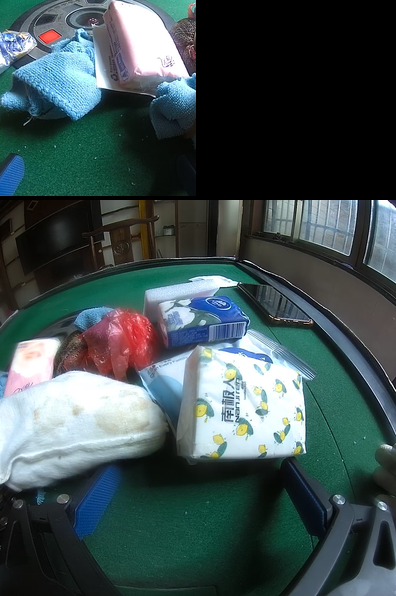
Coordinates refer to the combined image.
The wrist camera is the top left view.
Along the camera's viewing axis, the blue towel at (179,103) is 99 millimeters out.
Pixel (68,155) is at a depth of 116 millimeters.
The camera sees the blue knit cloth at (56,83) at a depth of 102 millimeters.
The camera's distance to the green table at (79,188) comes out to 102 millimeters.
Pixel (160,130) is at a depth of 114 millimeters.
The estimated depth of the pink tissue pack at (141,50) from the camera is 111 millimeters.
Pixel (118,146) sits 119 millimeters from the camera.
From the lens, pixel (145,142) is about 120 millimeters away.
